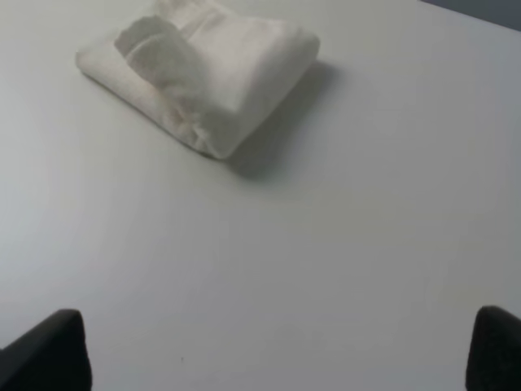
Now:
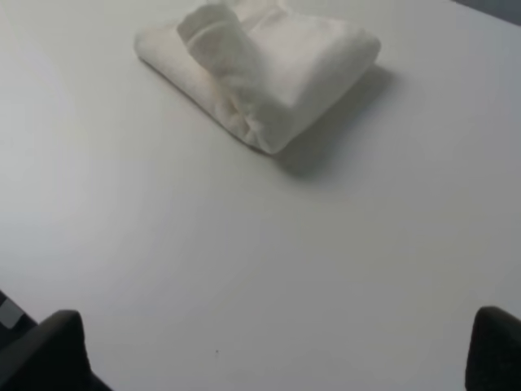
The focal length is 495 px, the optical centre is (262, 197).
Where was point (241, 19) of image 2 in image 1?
[180, 27]
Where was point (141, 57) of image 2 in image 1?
[84, 72]
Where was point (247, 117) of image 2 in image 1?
[194, 126]
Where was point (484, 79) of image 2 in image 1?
[422, 65]
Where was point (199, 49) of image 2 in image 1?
[139, 63]
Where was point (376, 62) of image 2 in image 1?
[317, 58]
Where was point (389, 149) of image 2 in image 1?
[336, 143]
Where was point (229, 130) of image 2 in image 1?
[178, 139]
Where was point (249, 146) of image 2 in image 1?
[200, 152]
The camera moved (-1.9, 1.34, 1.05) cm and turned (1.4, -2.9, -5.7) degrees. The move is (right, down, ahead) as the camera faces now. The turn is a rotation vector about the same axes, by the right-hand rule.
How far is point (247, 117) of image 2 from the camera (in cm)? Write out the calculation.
Match in image 1: (194, 126)
Lens distortion: small
Corrected for the turn = (194, 126) rotated by (-1.4, 2.9, 5.7) degrees = (226, 134)
Shift in x = 226 − 247 = -21 px
Pixels from centre = 226 − 262 = -36 px
Depth = (focal length × move right − pixels from centre × move ahead) / shift = (495 × (-1.9) − (-36) × 1.05) / (-21) = (-940.5 − (-37.8)) / (-21) = -902.7 / (-21) = 43.0 cm
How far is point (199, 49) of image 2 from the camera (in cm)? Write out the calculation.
Match in image 1: (139, 63)
Lens distortion: small
Corrected for the turn = (139, 63) rotated by (-1.4, 2.9, 5.7) degrees = (179, 67)
Shift in x = 179 − 199 = -20 px
Pixels from centre = 179 − 262 = -83 px
Depth = (focal length × move right − pixels from centre × move ahead) / shift = (495 × (-1.9) − (-83) × 1.05) / (-20) = (-940.5 − (-87.15)) / (-20) = -853.35 / (-20) = 42.7 cm
